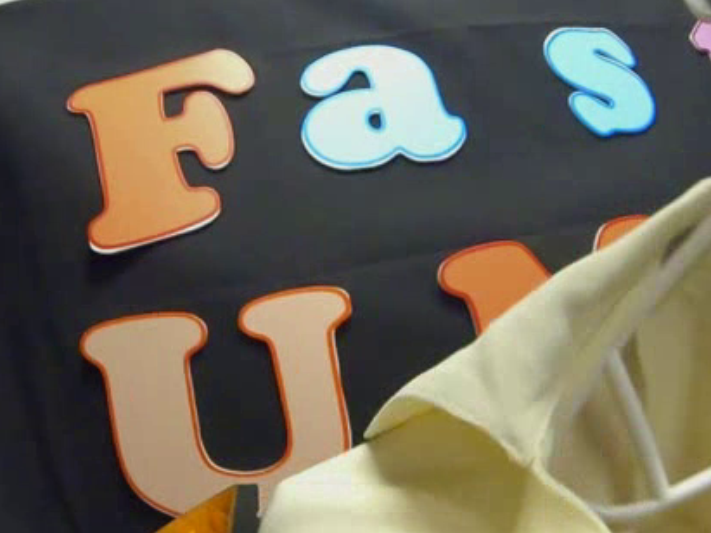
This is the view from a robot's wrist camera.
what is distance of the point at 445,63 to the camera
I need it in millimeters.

774 mm

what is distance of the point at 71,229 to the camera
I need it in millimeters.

626 mm

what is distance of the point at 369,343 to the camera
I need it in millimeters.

608 mm

